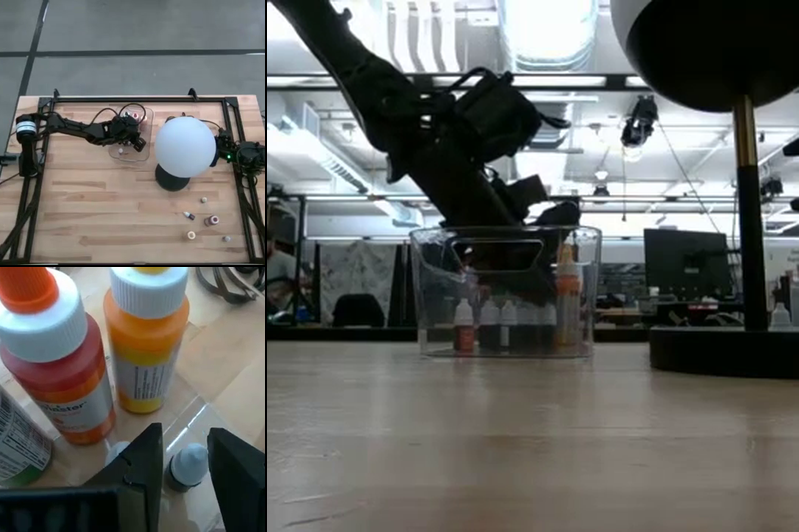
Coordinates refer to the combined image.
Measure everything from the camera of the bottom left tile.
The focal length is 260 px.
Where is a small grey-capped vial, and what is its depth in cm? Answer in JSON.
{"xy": [188, 464], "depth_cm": 12.0}
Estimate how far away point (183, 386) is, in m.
0.18
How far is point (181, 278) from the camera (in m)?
0.09
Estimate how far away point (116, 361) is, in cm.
12.1
